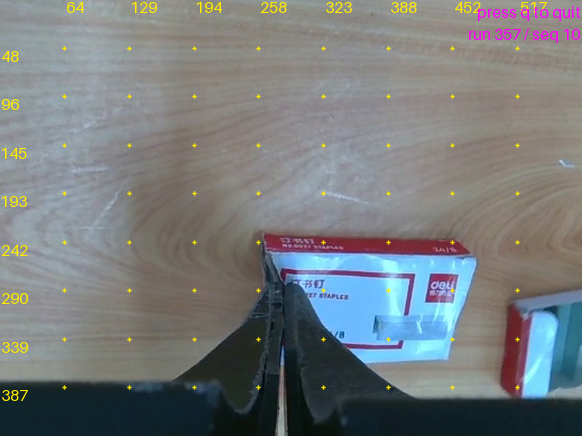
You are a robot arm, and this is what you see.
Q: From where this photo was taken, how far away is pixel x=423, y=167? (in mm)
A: 156 millimeters
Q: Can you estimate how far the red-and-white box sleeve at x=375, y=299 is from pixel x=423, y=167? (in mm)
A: 45 millimeters
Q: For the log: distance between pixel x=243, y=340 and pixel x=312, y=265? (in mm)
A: 54 millimeters
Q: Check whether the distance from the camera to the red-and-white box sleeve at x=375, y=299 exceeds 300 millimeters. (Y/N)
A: N
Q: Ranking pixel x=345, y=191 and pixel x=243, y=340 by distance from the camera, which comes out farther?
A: pixel x=345, y=191
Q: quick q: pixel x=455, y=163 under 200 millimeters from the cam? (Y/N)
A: Y
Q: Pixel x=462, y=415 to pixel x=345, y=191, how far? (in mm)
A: 123 millimeters
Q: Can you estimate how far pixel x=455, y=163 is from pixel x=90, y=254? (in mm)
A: 117 millimeters
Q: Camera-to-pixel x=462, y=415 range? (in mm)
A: 32 millimeters
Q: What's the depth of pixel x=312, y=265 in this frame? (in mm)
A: 148 millimeters
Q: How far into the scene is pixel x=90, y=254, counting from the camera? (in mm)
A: 140 millimeters
